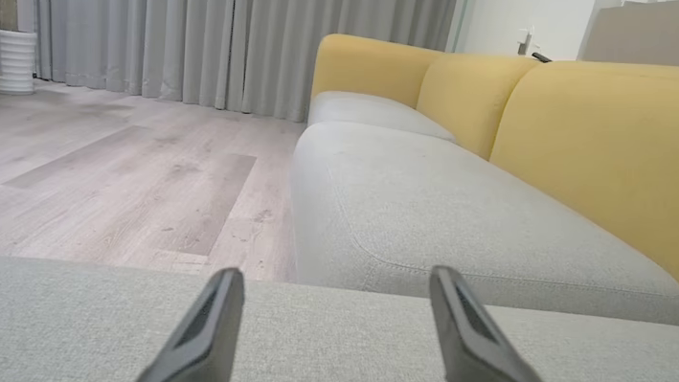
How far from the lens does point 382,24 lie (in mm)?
3618

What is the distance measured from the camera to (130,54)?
138.26 inches

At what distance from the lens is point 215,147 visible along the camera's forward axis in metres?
2.45

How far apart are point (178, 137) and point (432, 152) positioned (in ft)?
5.50

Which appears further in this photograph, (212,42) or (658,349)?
(212,42)

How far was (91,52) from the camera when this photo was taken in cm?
348.2

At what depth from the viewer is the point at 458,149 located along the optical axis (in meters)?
1.43

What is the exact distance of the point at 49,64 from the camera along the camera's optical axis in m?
3.47

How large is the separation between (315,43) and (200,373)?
370.4cm

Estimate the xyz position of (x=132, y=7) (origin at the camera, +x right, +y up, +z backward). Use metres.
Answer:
(-1.472, 1.303, -3.437)

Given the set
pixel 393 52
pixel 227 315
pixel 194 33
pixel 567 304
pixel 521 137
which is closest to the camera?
pixel 227 315

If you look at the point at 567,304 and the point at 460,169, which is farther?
the point at 460,169

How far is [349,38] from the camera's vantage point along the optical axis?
2.92 metres

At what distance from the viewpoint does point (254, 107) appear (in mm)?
3694

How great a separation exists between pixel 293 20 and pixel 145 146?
1772 millimetres

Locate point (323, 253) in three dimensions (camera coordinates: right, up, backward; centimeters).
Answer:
(-2.7, -10.0, -74.6)

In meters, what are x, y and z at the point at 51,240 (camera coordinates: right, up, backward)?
(-0.742, -0.127, -1.177)

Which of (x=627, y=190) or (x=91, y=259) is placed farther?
(x=91, y=259)

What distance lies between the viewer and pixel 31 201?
1389 mm

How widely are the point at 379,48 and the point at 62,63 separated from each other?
2.34 meters

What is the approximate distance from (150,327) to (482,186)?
0.79m

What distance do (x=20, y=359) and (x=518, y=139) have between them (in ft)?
4.88

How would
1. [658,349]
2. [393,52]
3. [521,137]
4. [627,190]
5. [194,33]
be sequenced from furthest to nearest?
[194,33] > [393,52] > [521,137] > [627,190] > [658,349]
